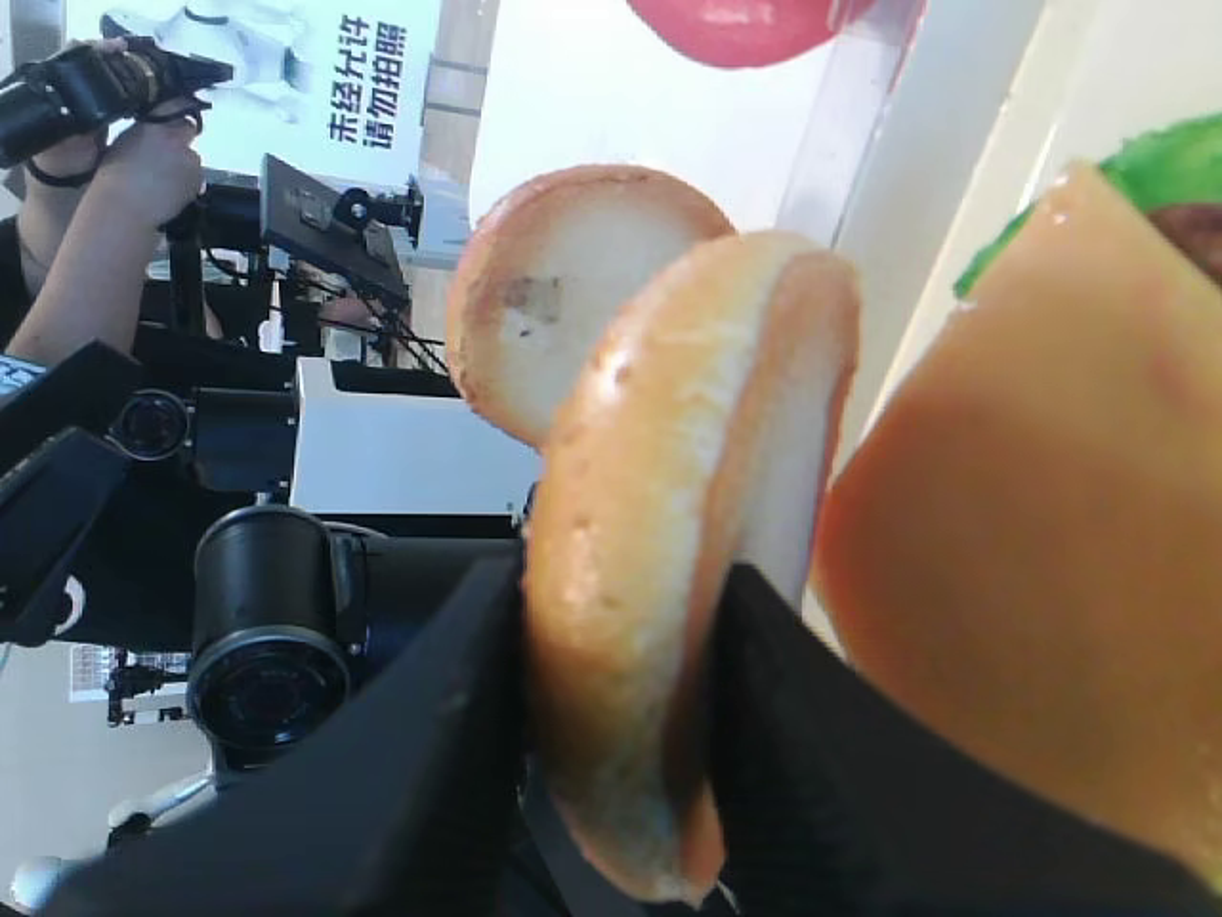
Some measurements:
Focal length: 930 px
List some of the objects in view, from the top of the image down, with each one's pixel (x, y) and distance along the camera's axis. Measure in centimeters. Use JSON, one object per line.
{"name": "white tray", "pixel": [1095, 75], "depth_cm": 19.0}
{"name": "white tray", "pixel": [585, 81], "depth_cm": 47.1}
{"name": "green lettuce", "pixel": [1180, 163], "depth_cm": 14.4}

